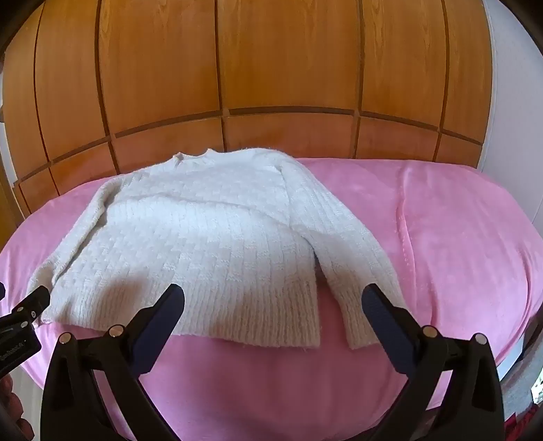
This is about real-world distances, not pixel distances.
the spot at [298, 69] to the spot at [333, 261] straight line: 53 cm.
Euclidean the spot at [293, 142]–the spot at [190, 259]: 49 cm.
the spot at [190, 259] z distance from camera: 26 cm.
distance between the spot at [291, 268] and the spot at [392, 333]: 17 cm.
